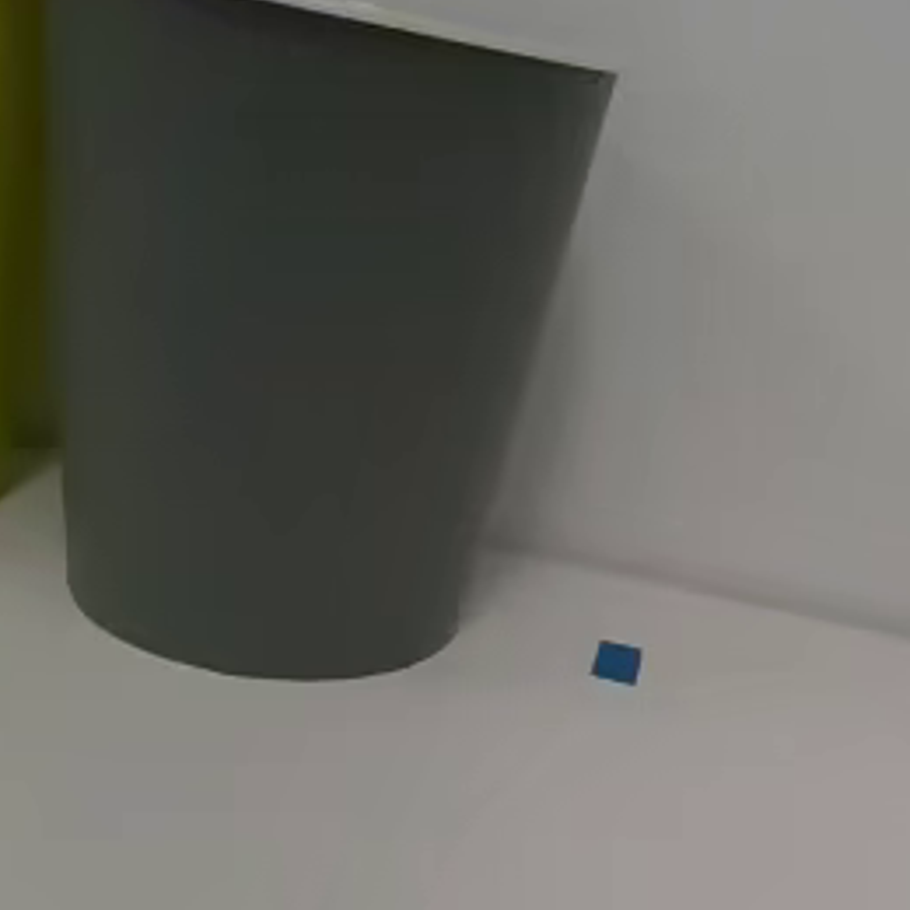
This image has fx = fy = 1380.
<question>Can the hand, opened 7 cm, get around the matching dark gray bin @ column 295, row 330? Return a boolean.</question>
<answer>False</answer>
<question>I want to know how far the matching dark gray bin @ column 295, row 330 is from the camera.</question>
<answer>44 cm</answer>
